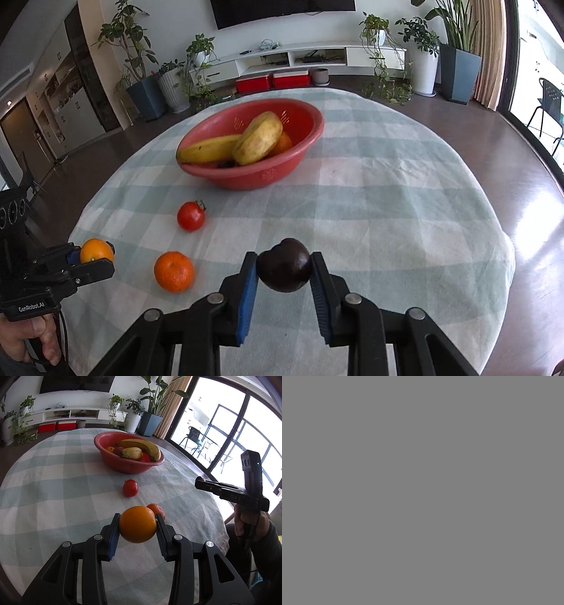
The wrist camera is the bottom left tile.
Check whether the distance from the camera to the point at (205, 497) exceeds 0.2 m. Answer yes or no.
yes

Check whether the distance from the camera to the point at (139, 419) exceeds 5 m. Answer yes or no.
no

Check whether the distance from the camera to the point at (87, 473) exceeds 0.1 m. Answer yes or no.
yes

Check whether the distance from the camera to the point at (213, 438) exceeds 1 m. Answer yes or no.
yes

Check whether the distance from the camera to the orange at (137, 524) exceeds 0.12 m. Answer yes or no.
no

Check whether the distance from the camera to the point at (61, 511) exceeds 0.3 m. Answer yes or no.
no

